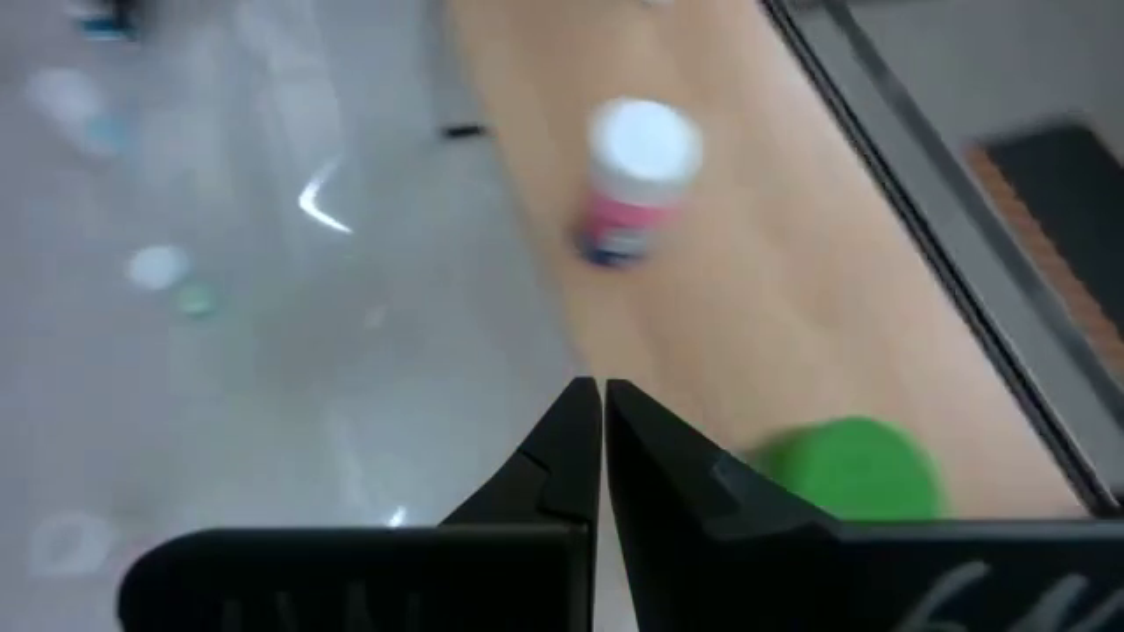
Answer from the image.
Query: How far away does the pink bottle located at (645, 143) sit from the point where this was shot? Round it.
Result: Roughly 21 centimetres
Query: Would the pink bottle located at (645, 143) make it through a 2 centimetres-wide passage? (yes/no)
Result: No
